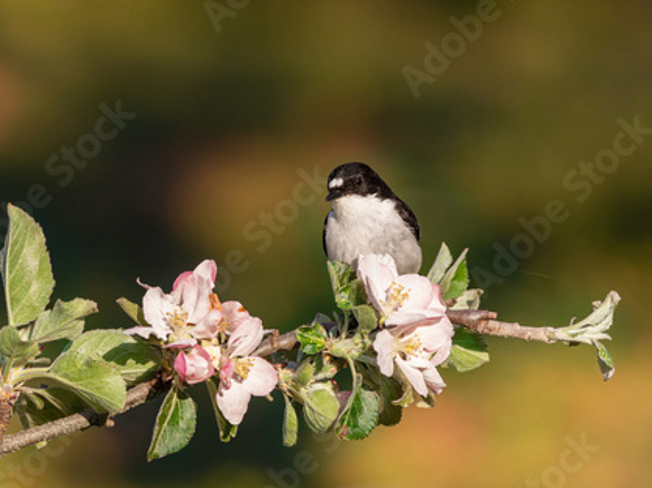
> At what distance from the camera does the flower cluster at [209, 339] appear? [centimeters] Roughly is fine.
Around 61 centimeters.
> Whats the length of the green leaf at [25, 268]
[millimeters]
Around 51 millimeters.
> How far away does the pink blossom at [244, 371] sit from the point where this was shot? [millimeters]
Around 600 millimeters.
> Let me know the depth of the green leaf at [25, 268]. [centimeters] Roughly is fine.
Around 59 centimeters.
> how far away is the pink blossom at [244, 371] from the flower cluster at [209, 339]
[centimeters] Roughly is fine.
Around 2 centimeters.
